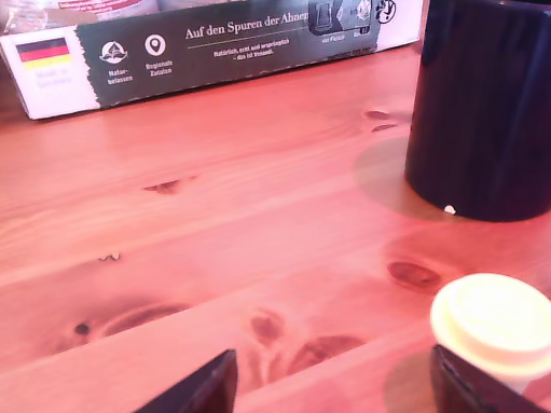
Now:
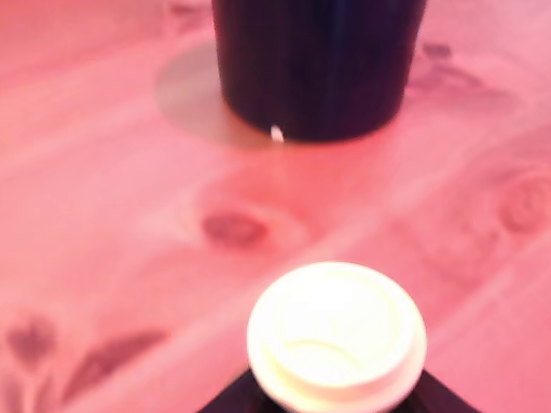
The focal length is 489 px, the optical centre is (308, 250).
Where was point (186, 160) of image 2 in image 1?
[376, 221]
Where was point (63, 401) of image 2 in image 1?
[288, 372]
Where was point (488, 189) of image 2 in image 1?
out of view
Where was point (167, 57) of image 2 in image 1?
[362, 148]
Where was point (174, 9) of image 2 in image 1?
[369, 113]
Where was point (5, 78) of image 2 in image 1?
[248, 153]
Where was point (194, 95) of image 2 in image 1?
[383, 176]
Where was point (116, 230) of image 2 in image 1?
[325, 263]
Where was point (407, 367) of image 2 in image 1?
moved
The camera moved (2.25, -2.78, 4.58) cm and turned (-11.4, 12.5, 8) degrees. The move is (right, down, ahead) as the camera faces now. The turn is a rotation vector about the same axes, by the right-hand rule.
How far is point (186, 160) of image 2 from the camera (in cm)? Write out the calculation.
In image 1: (376, 221)
Lens distortion: small
With the camera's turn undone = (376, 221) rotated by (11.4, -12.5, -8) degrees = (257, 119)
Disparity in x = 257 − 186 = 71 px
Pixels from centre = 257 − 308 = -51 px
Depth = (focal length × move right − pixels from centre × move ahead) ÷ disparity = (489 × 2.25 − (-51) × 4.58) ÷ 71 = (1100.25 − (-233.58)) ÷ 71 = 1333.83 ÷ 71 = 18.8 cm
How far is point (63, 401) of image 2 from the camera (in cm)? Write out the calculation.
In image 1: (288, 372)
Lens distortion: small
With the camera's turn undone = (288, 372) rotated by (11.4, -12.5, -8) degrees = (191, 283)
Disparity in x = 191 − 63 = 128 px
Pixels from centre = 191 − 308 = -117 px
Depth = (focal length × move right − pixels from centre × move ahead) ÷ disparity = (489 × 2.25 − (-117) × 4.58) ÷ 128 = (1100.25 − (-535.86)) ÷ 128 = 1636.11 ÷ 128 = 12.8 cm
